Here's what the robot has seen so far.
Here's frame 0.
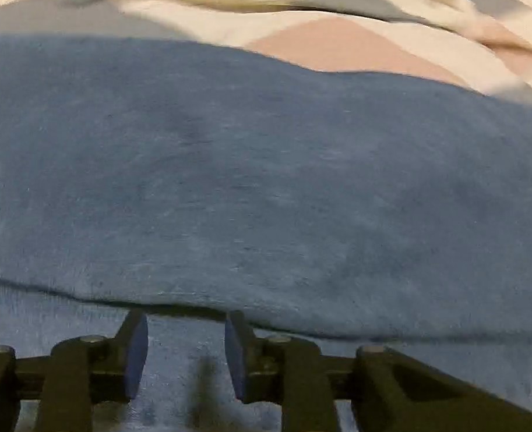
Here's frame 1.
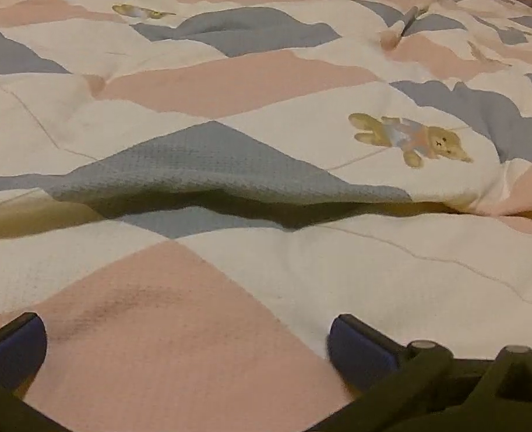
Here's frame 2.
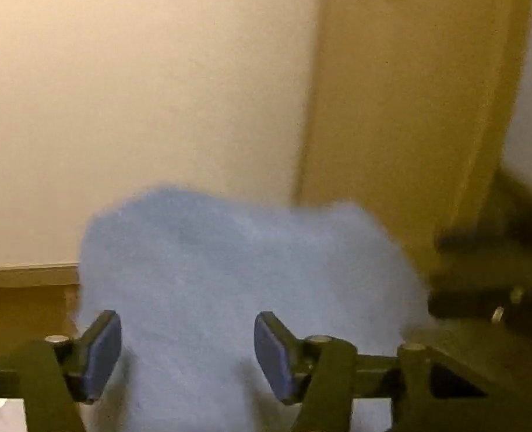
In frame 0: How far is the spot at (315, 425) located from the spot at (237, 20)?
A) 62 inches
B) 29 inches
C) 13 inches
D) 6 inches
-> C
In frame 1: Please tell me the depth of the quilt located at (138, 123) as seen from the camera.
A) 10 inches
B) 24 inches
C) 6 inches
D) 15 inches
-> A
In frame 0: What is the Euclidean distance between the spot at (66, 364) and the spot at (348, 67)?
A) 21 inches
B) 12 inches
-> B
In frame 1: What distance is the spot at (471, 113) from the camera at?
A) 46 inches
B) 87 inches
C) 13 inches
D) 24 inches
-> C
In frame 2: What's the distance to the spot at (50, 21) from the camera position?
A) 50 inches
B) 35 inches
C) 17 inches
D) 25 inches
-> B
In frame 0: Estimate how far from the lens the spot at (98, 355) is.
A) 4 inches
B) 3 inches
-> A
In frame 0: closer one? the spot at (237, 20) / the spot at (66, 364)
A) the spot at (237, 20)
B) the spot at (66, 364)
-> B
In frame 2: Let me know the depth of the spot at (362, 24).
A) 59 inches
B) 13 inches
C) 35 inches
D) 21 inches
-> C
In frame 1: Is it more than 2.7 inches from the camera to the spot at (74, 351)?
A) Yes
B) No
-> A
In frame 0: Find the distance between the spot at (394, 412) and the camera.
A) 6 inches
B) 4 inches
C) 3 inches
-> C
